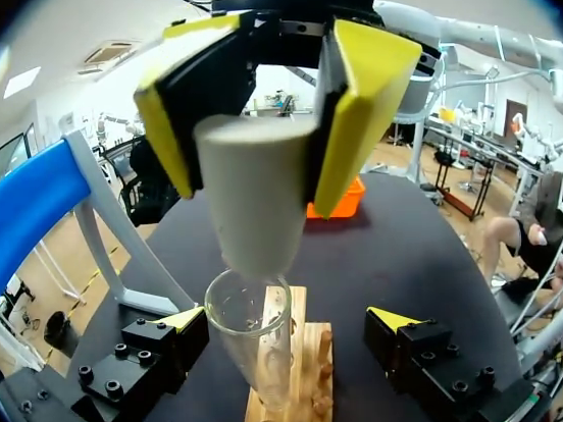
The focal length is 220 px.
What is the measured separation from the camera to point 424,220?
413 mm

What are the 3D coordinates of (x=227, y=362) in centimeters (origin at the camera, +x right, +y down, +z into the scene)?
(-6.4, 17.6, 20.3)

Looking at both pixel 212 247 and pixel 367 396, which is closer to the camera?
pixel 367 396

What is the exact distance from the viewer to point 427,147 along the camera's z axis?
401.8 cm

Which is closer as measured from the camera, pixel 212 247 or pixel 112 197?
pixel 112 197

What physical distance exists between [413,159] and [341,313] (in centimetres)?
238.3

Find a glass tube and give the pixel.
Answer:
(252, 328)

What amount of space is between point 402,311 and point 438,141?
16.476 ft

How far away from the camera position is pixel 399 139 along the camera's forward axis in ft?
13.099

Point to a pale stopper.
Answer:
[254, 196]

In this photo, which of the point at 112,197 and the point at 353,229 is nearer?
the point at 112,197

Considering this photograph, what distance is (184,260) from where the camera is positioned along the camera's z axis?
362 mm

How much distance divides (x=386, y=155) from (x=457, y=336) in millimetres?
3695

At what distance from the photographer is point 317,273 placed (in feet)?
1.042

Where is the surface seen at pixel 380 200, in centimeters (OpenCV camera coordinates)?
(24.5, -3.0, 49.6)

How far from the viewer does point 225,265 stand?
0.347 m

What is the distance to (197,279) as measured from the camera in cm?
32.0

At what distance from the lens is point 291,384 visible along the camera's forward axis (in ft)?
0.545

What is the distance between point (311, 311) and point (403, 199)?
395 millimetres
